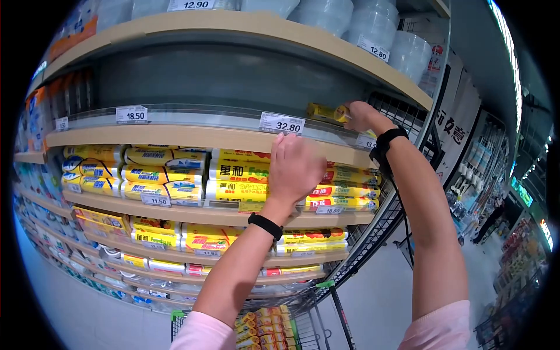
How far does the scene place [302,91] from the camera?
0.64 metres

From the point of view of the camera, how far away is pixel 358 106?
0.36 meters

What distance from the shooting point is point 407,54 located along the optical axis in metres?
0.34

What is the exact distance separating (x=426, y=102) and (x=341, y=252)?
661 mm

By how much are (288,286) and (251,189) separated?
767 millimetres

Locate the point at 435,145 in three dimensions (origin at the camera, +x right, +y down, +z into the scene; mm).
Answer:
(524, -133, 468)

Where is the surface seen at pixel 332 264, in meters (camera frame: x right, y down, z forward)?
(0.240, 0.433, 0.868)

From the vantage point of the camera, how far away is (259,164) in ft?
1.45

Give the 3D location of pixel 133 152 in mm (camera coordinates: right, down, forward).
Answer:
(-428, -85, 361)

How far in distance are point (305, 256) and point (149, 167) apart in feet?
1.98

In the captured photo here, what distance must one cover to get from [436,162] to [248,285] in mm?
719

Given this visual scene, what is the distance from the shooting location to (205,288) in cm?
23.7

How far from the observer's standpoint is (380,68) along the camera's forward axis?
365mm

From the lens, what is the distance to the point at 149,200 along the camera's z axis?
38.0 centimetres

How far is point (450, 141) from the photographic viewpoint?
1224mm

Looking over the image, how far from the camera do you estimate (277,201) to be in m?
0.35
